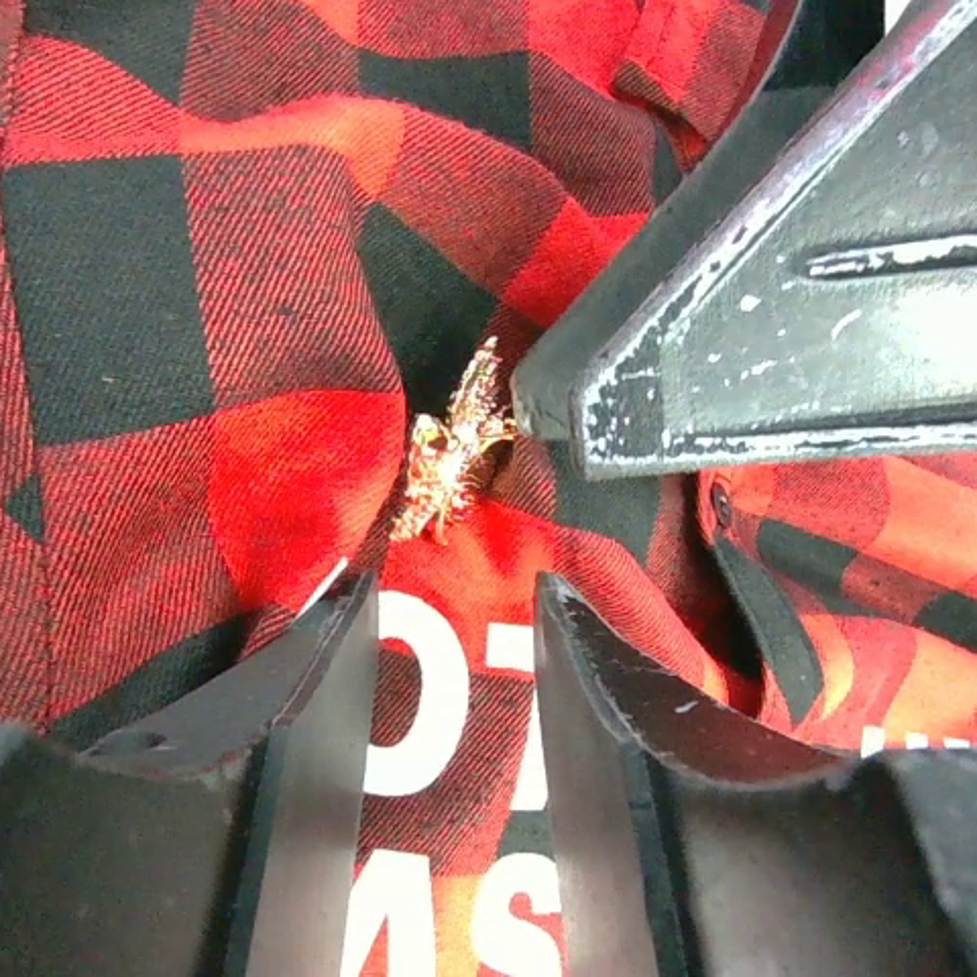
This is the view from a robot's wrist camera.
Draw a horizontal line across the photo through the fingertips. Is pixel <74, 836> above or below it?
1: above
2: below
2
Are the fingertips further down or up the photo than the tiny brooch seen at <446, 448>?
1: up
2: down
2
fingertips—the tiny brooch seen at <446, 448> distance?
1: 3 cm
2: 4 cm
1
